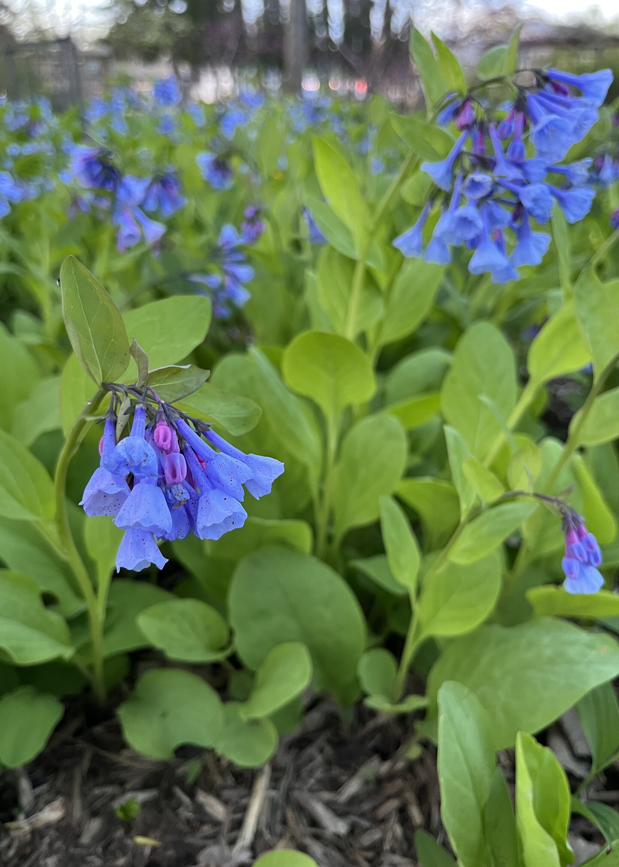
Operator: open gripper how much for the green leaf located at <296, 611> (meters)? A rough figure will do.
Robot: approximately 0.07 m
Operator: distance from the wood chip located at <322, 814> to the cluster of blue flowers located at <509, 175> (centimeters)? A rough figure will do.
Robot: approximately 36 cm
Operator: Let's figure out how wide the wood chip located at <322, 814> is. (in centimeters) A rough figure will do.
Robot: approximately 1 cm
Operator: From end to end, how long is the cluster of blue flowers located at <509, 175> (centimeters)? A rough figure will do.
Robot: approximately 13 cm
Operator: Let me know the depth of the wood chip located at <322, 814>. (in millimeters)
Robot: approximately 436 mm
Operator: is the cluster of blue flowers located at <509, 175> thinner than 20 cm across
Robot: yes
